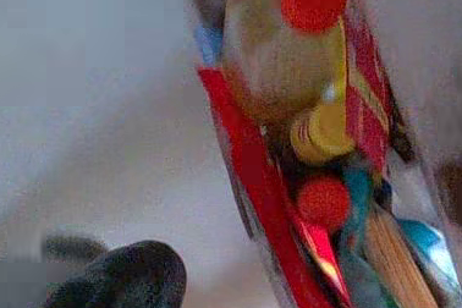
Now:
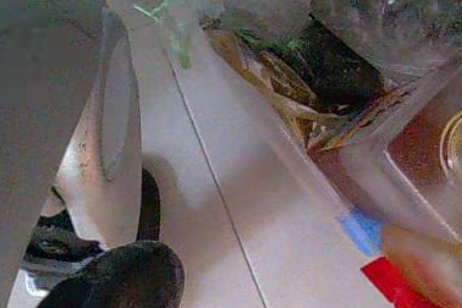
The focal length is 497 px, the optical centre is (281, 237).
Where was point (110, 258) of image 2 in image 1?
on the gripper
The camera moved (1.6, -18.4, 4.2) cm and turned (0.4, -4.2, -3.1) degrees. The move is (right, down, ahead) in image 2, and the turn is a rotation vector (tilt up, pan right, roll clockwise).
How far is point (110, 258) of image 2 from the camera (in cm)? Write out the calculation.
Match in image 1: it moves with the camera, so can't triangulate
Depth ≈ 8.4 cm
